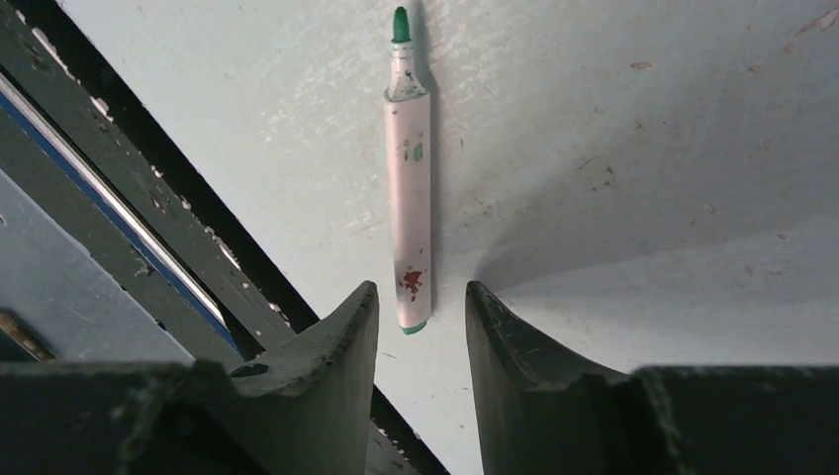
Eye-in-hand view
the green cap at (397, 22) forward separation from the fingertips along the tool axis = 2.2 cm
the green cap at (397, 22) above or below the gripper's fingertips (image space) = above
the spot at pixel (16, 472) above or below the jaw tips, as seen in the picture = below
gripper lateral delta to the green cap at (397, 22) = 0.5 cm left
